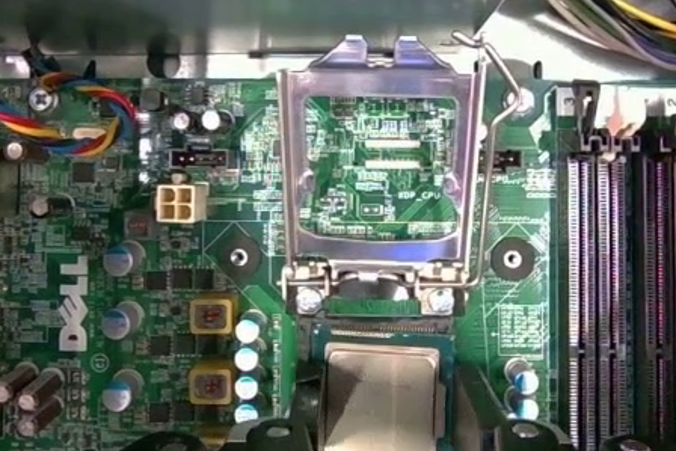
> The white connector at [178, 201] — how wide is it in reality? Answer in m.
about 0.014m
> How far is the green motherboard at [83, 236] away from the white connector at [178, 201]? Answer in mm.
about 33mm
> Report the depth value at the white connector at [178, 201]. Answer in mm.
about 154mm
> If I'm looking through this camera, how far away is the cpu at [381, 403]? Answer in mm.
about 155mm
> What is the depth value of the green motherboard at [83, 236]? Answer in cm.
about 16.5cm
